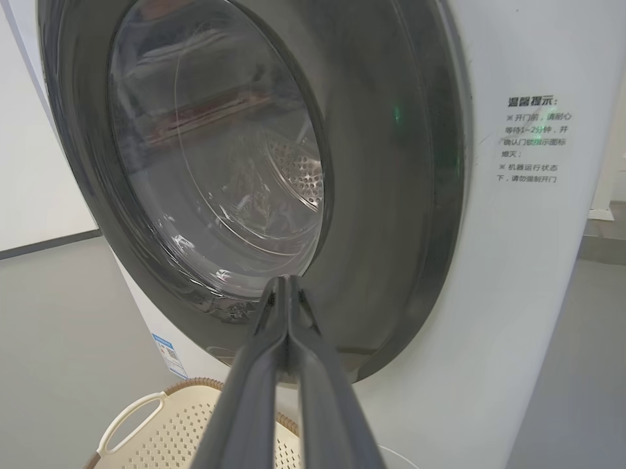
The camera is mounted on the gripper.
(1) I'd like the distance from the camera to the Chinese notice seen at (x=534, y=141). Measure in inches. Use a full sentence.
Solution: The Chinese notice seen at (x=534, y=141) sits 6.8 inches from the camera.
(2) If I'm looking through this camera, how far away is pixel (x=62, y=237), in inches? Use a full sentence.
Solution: Seen from the camera, pixel (x=62, y=237) lies at a depth of 51.3 inches.
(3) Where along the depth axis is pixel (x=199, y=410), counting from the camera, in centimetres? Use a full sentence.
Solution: The distance between the lens and pixel (x=199, y=410) is 46.3 centimetres.
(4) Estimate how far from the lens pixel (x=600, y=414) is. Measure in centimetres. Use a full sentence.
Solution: From the viewpoint of this photo, pixel (x=600, y=414) is 49.3 centimetres away.
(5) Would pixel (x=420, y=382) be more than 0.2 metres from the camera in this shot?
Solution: yes
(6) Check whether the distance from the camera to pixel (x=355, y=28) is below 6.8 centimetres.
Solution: no
